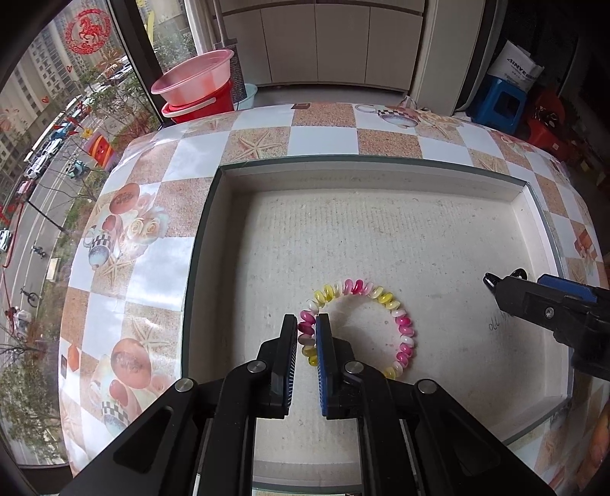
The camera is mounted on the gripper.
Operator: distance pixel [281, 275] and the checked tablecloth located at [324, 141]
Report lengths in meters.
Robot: Just about 0.14 m.
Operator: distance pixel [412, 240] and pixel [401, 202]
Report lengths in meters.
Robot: Just about 0.04 m.
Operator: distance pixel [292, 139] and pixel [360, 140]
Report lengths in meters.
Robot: Just about 0.07 m.
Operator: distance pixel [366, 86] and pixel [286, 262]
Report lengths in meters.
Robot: Just about 1.60 m.
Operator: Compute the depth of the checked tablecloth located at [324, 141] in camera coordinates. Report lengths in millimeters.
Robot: 204 mm, roughly.
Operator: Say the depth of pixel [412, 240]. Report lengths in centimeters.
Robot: The camera is 16 cm from pixel [412, 240].
